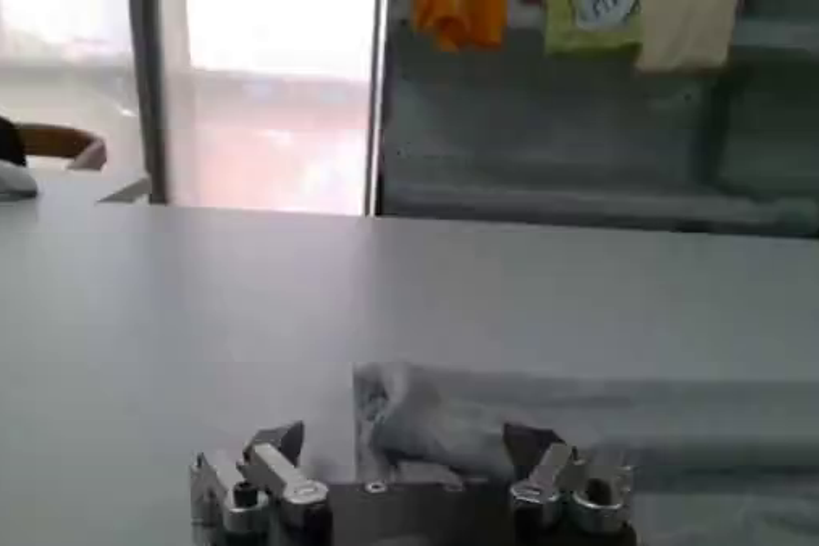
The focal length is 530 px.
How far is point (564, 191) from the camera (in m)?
1.180
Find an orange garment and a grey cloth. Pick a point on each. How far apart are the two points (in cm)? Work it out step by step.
Orange garment: pixel (466, 23), depth ≈ 100.6 cm
Grey cloth: pixel (761, 457), depth ≈ 25.4 cm
Gap in the image plane ≈ 59.8 cm
Depth gap = 100.6 - 25.4 = 75.2 cm
Total distance = √(gap in the image plane² + depth gap²) = √(59.8² + 75.2²) = 96.1 cm
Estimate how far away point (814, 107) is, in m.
1.130
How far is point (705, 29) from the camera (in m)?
1.041
